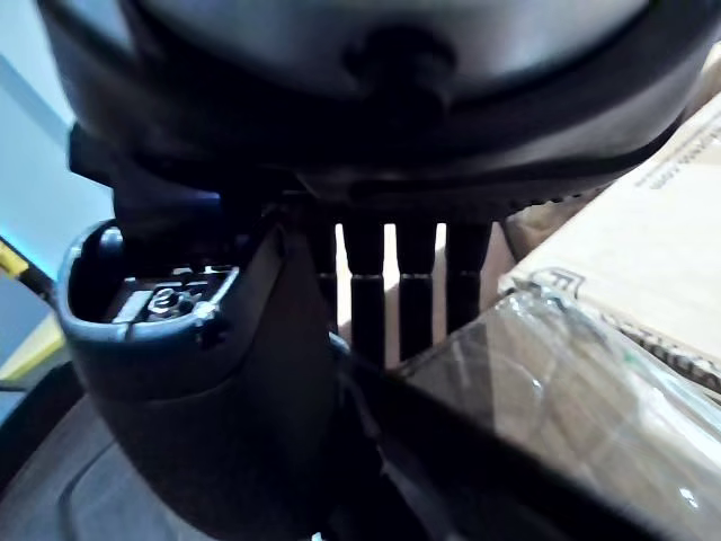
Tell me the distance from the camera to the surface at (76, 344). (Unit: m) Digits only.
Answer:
0.049
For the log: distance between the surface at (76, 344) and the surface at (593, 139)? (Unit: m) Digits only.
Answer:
0.085
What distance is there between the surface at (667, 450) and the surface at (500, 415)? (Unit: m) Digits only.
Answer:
0.036
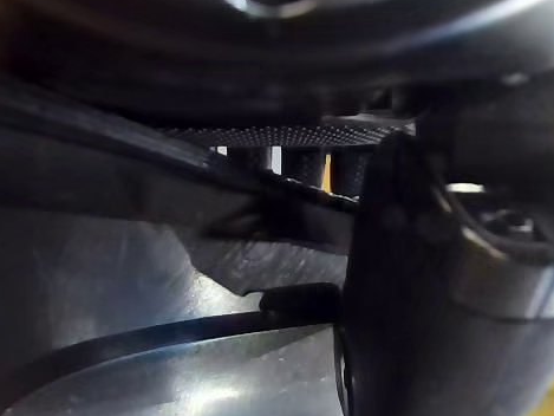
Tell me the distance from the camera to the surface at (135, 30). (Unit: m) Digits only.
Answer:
0.051
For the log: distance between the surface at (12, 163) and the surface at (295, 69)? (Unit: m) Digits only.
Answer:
0.048
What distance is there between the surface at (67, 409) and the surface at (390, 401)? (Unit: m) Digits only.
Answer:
0.065
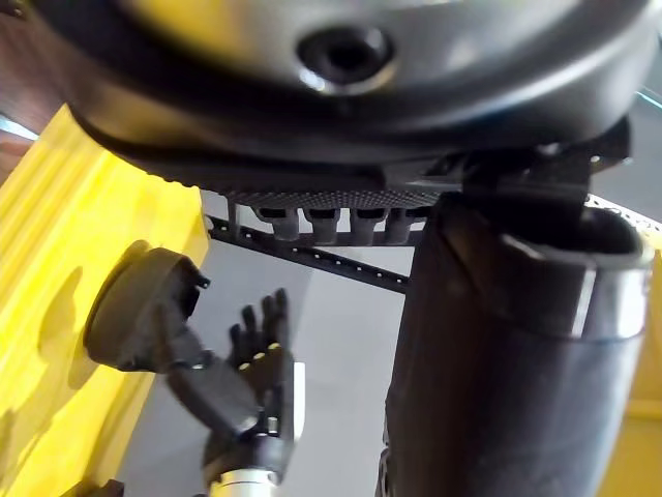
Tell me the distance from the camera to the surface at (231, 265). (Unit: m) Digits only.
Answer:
0.692
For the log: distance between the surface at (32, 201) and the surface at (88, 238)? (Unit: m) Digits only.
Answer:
0.045
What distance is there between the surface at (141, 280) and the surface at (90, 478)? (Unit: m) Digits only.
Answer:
0.261
